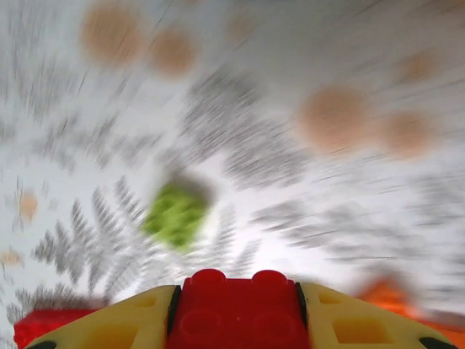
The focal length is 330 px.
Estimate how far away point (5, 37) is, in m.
0.213
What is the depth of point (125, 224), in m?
0.221
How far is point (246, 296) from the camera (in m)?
0.085
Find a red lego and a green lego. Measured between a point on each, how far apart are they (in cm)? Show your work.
Red lego: pixel (237, 329), depth ≈ 7.6 cm
Green lego: pixel (176, 215), depth ≈ 19.5 cm
Gap across the image ≈ 3.6 cm
Depth gap = 19.5 - 7.6 = 11.9 cm
Straight-line distance = √(gap across the image² + depth gap²) = √(3.6² + 11.9²) = 12.4 cm
